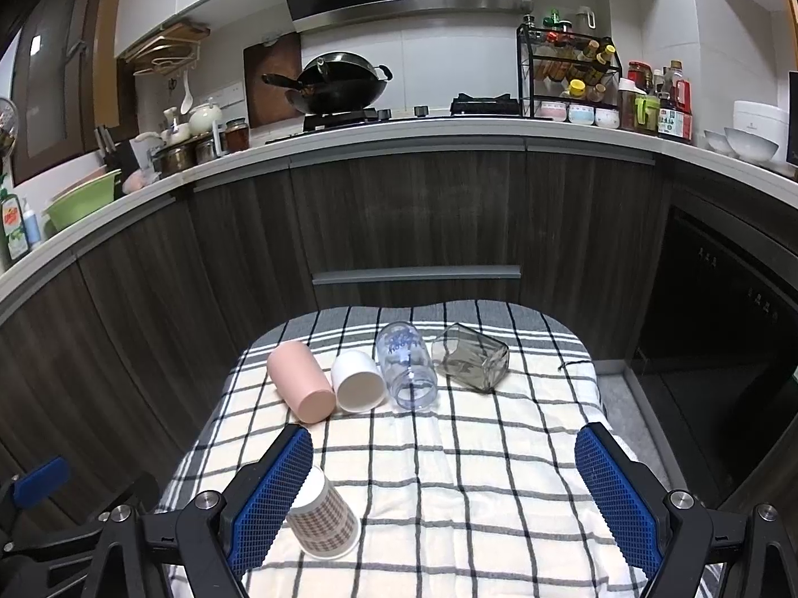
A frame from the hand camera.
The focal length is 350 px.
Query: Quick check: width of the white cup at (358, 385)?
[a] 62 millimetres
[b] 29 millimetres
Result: a
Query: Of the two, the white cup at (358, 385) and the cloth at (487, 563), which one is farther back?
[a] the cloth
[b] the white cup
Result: b
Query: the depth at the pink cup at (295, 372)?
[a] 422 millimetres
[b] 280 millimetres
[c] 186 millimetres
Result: a
